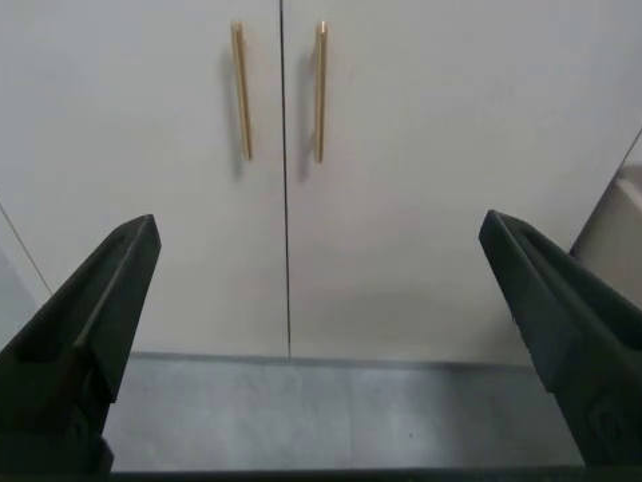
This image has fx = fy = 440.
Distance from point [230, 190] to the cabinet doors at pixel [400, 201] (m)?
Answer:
0.229
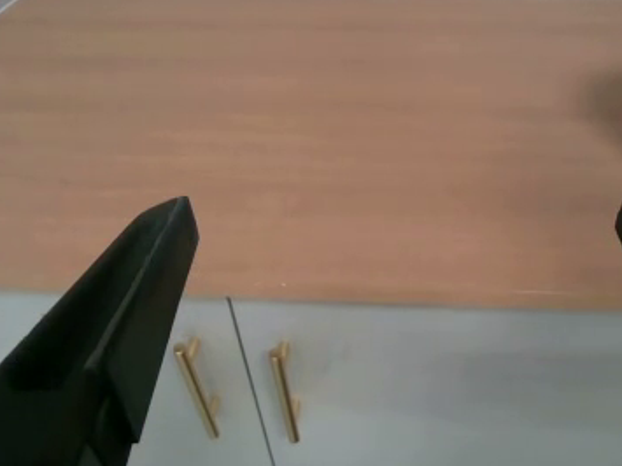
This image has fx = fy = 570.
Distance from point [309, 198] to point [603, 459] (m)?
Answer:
0.452
